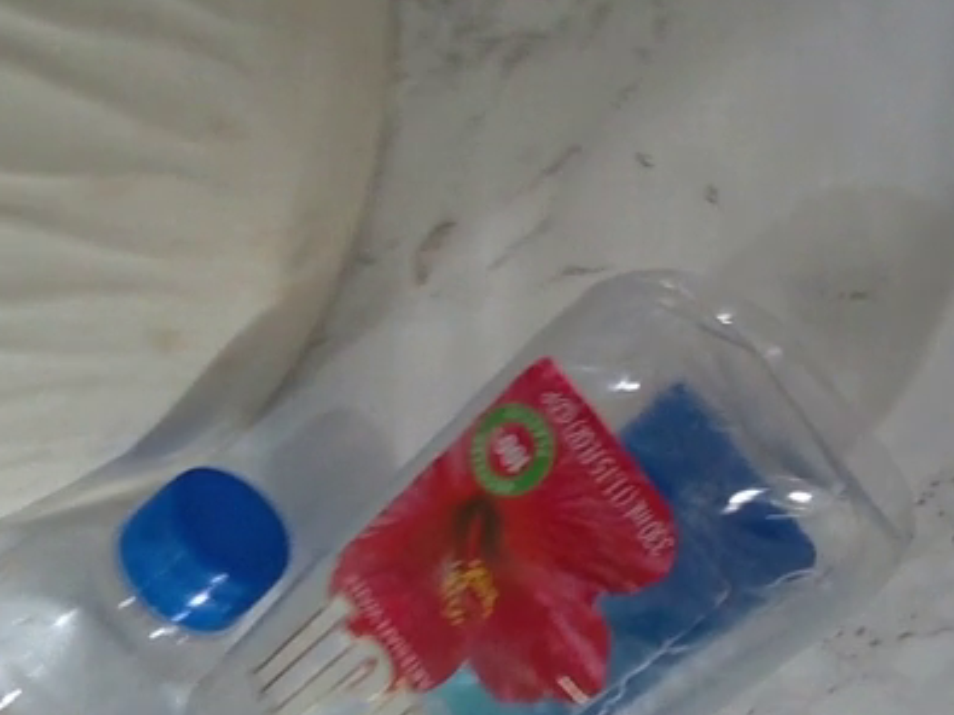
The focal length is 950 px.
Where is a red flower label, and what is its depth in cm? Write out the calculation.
Location: (484, 568)
Edges: (425, 471), (608, 658)
Apparent size = √((608 - 425)² + (658 - 471)²) = 262 px
True size ≈ 3.7 cm
Distance = focal length × true size / apparent size = 950 × 3.7 / 262 = 13.4 cm
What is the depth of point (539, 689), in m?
0.13
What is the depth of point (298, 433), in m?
0.21
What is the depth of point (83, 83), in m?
0.13
